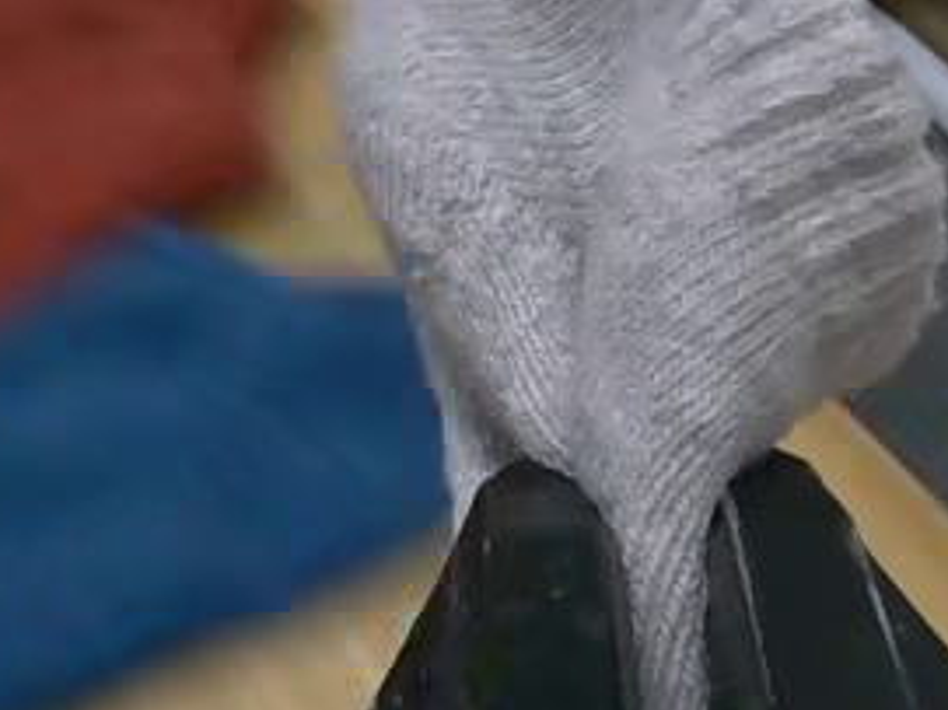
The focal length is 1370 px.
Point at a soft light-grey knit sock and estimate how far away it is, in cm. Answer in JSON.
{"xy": [634, 120], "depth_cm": 9.4}
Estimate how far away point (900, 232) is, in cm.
8.7
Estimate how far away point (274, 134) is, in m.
0.306
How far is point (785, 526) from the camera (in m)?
0.075
